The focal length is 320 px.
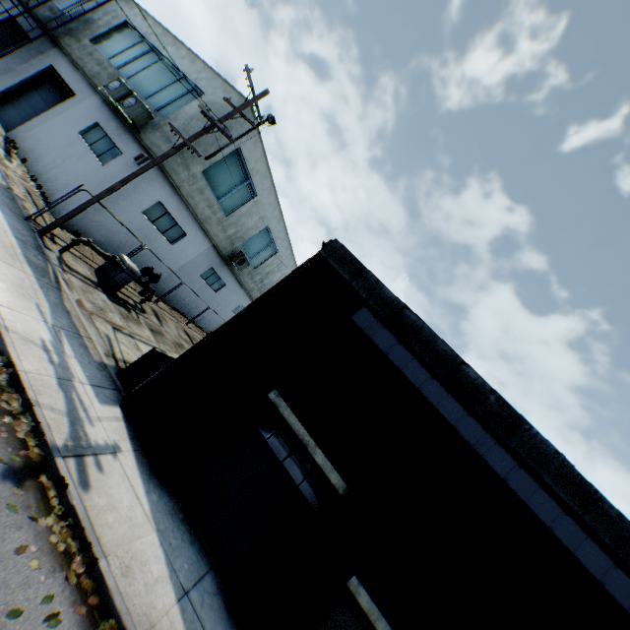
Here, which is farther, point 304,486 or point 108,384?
point 108,384

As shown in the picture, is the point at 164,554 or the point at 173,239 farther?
the point at 173,239

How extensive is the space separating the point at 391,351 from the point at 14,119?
22.8m

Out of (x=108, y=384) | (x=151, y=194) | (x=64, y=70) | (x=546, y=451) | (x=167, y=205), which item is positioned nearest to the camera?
(x=546, y=451)

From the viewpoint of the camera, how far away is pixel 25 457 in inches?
195

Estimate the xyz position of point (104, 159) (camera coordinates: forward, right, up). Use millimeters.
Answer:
(14594, -9737, 7183)

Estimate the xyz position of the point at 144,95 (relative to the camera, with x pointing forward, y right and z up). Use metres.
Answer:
(15.83, -8.58, 11.01)

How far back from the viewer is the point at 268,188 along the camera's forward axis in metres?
19.3

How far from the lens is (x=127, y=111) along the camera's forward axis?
46.1 feet

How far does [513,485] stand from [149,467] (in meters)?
7.43

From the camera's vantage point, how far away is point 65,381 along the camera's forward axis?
672cm

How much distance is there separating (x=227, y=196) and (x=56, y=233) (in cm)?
838

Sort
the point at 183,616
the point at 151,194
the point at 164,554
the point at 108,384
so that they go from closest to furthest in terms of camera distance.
the point at 183,616 → the point at 164,554 → the point at 108,384 → the point at 151,194

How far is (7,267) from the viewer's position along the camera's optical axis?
7.79 meters

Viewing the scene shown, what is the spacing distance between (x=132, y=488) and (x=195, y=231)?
1501 cm

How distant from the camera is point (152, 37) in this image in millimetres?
17188

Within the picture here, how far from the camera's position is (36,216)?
1087 centimetres

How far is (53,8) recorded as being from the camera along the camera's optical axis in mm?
19188

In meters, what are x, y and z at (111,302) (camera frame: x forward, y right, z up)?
(12.45, -8.03, 0.49)

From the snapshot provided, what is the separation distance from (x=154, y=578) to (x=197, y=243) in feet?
55.6

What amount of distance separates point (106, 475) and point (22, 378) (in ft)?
7.74

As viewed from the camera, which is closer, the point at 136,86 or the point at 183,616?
the point at 183,616

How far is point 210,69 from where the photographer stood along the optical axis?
621 inches
